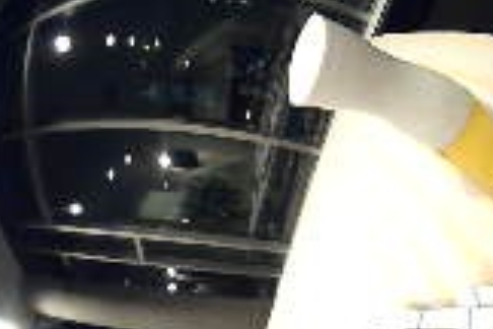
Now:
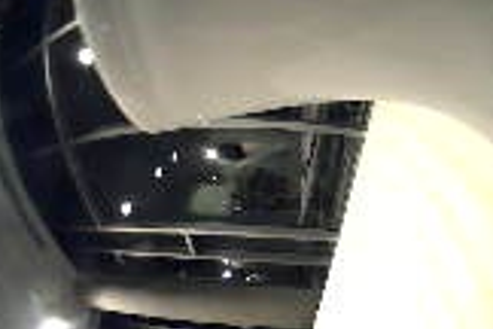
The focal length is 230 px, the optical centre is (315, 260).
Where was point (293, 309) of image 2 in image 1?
[242, 320]
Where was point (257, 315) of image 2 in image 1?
[205, 326]
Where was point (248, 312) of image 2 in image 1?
[196, 323]
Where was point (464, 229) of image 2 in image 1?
[401, 217]
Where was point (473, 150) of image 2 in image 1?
[409, 160]
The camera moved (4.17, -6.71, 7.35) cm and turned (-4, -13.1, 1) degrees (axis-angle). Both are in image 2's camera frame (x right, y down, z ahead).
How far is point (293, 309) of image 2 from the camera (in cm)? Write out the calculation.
In image 1: (242, 320)
Lens distortion: small
Corrected for the turn = (242, 320) rotated by (4, 13.1, -1) degrees = (298, 302)
Shift in y = 302 - 309 = -7 px, too small to triangulate
Estimated depth ≈ 281.4 cm
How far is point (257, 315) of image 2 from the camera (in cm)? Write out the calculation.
In image 1: (205, 326)
Lens distortion: too large to triangulate
Estimated depth ≈ 276.5 cm
